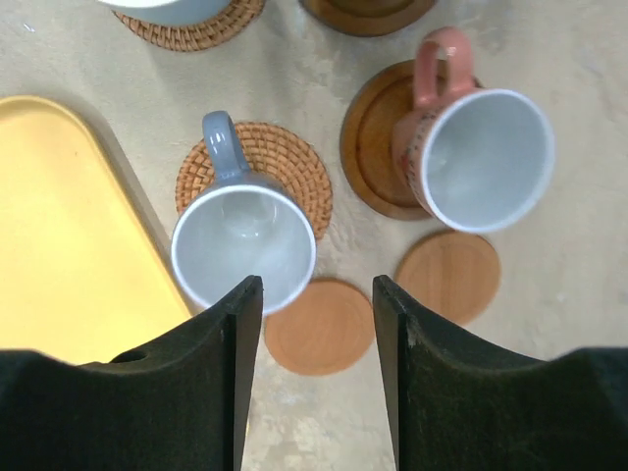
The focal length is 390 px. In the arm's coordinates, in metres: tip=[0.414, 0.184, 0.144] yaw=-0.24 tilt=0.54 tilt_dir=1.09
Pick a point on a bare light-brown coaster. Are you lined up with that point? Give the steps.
Bare light-brown coaster: pixel (319, 326)
Spot straight below the gripper: (305, 241)
Gap right in the image ≈ 0.018 m
Gap up in the image ≈ -0.108 m
Image right, in the arm's axes = (cos(yaw), sin(yaw)) = (cos(-0.24), sin(-0.24)) = (0.971, -0.238)
Image up, in the arm's axes = (-sin(yaw), cos(yaw)) = (0.238, 0.971)
Move = gap right × image right + gap up × image up = 0.018 × (0.971, -0.238) + (-0.108) × (0.238, 0.971) = (-0.008, -0.109) m
Target = tip + move = (0.414, 0.184) + (-0.008, -0.109) = (0.406, 0.075) m
Length of the move = √((-0.008)² + (-0.109)²) = 0.109 m
Lined up (within 0.02 m)? 0.109 ≥ 0.02, so no
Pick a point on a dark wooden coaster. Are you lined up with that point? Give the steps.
Dark wooden coaster: pixel (371, 147)
Spot straight below the gripper: (305, 241)
Gap right in the image ≈ 0.055 m
Gap up in the image ≈ 0.033 m
Image right, in the arm's axes = (cos(yaw), sin(yaw)) = (cos(-0.24), sin(-0.24)) = (0.971, -0.238)
Image up, in the arm's axes = (-sin(yaw), cos(yaw)) = (0.238, 0.971)
Move = gap right × image right + gap up × image up = 0.055 × (0.971, -0.238) + 0.033 × (0.238, 0.971) = (0.061, 0.019) m
Target = tip + move = (0.414, 0.184) + (0.061, 0.019) = (0.475, 0.203) m
Length of the move = √(0.061² + 0.019²) = 0.064 m
Lined up (within 0.02 m)? 0.064 ≥ 0.02, so no
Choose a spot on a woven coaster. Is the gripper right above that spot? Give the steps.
Woven coaster: pixel (285, 162)
Spot straight below the gripper: (305, 241)
Gap right in the image ≈ -0.004 m
Gap up in the image ≈ 0.024 m
Image right, in the arm's axes = (cos(yaw), sin(yaw)) = (cos(-0.24), sin(-0.24)) = (0.971, -0.238)
Image up, in the arm's axes = (-sin(yaw), cos(yaw)) = (0.238, 0.971)
Move = gap right × image right + gap up × image up = -0.004 × (0.971, -0.238) + 0.024 × (0.238, 0.971) = (0.002, 0.024) m
Target = tip + move = (0.414, 0.184) + (0.002, 0.024) = (0.416, 0.208) m
Length of the move = √(0.002² + 0.024²) = 0.024 m
Lined up (within 0.02 m)? 0.024 ≥ 0.02, so no
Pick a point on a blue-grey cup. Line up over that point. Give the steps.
Blue-grey cup: pixel (243, 245)
Spot straight below the gripper: (305, 241)
Gap right in the image ≈ -0.034 m
Gap up in the image ≈ -0.028 m
Image right, in the arm's axes = (cos(yaw), sin(yaw)) = (cos(-0.24), sin(-0.24)) = (0.971, -0.238)
Image up, in the arm's axes = (-sin(yaw), cos(yaw)) = (0.238, 0.971)
Move = gap right × image right + gap up × image up = -0.034 × (0.971, -0.238) + (-0.028) × (0.238, 0.971) = (-0.040, -0.019) m
Target = tip + move = (0.414, 0.184) + (-0.040, -0.019) = (0.374, 0.165) m
Length of the move = √((-0.040)² + (-0.019)²) = 0.044 m
Lined up already (within 0.02 m)? 0.044 ≥ 0.02, so no
